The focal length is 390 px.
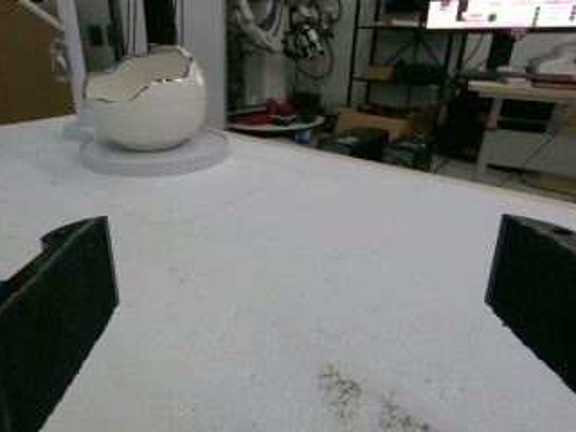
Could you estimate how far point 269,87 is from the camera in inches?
127.53

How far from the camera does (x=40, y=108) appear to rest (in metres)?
1.76

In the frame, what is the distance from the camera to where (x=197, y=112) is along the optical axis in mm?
415

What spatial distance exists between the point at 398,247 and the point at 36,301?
0.797 ft

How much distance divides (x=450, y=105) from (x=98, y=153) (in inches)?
99.82

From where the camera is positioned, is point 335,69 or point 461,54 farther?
point 335,69

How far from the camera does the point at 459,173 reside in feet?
7.95

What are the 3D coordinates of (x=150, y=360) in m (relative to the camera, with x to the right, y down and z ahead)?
(-0.062, 0.065, 0.171)

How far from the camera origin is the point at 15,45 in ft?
5.23

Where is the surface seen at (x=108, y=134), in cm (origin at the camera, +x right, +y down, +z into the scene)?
(-18.8, -8.6, 39.6)

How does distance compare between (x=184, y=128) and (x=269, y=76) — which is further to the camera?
(x=269, y=76)

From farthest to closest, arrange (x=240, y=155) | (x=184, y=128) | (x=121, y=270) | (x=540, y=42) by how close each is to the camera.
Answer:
(x=540, y=42), (x=240, y=155), (x=184, y=128), (x=121, y=270)

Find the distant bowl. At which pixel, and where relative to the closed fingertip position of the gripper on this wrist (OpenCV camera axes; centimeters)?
(146,99), offset (-13.7, -11.9, 25.5)

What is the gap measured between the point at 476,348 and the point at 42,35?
2.07 metres

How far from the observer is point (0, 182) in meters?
0.35

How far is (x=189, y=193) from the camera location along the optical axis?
34.6cm

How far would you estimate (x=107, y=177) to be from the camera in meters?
0.37

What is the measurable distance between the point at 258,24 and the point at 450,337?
3.08 m
